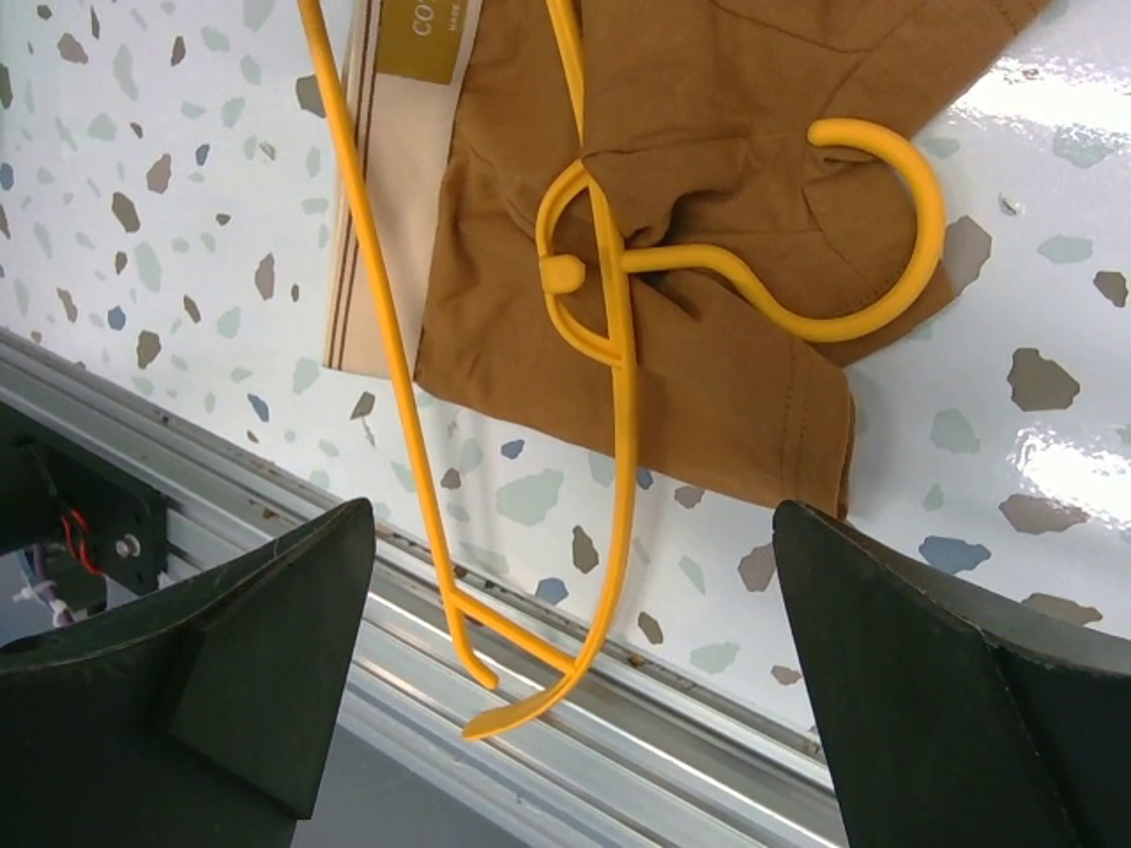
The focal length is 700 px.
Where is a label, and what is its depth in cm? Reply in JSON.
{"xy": [421, 30], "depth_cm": 20.6}
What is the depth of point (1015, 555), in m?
0.203
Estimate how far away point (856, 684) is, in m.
0.108
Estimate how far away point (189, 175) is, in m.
0.307
